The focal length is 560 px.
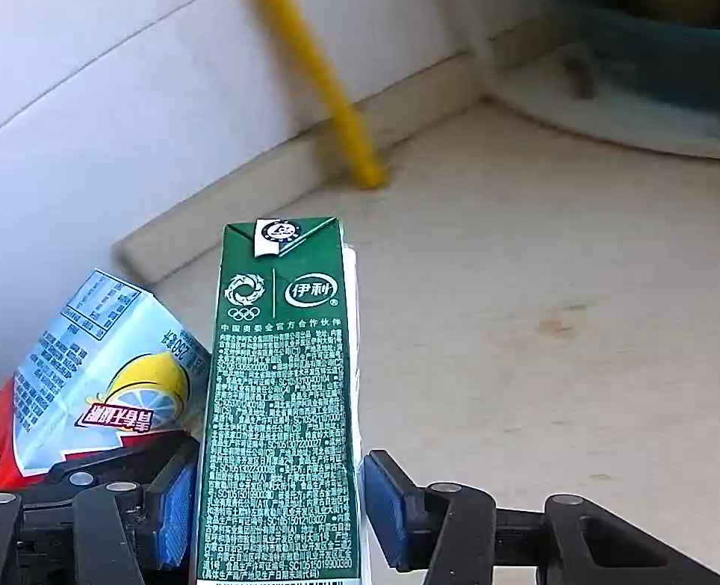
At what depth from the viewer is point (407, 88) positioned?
1.375 feet

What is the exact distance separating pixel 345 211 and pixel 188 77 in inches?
5.79

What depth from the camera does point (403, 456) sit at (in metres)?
0.255

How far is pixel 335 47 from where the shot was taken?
386 millimetres

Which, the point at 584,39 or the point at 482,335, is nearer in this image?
the point at 482,335

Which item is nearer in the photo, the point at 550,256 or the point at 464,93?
the point at 550,256

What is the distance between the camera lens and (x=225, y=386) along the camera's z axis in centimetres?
12.5

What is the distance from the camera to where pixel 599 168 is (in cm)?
34.5

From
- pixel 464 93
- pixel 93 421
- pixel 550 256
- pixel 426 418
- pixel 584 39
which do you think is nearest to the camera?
pixel 93 421

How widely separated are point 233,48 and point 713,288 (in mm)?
337

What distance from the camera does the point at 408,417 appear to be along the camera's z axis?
26.9 cm

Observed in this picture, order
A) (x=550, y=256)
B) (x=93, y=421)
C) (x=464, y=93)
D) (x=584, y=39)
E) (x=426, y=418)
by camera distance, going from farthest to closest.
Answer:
(x=464, y=93) > (x=584, y=39) > (x=550, y=256) > (x=426, y=418) > (x=93, y=421)

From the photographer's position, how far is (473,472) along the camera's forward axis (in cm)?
23.9

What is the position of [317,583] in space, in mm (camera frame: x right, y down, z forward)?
(-7, 55, 97)

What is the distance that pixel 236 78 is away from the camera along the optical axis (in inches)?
14.62

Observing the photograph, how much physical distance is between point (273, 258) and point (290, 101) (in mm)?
284

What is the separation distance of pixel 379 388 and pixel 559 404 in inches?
3.64

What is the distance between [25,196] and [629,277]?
39.9cm

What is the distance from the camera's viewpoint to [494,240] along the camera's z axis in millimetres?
330

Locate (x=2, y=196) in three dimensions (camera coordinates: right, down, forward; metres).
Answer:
(-0.255, -0.075, 0.341)

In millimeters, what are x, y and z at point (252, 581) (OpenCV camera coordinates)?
(-20, 56, 96)

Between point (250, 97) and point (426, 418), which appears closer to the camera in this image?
point (426, 418)

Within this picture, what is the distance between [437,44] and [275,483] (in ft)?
1.300
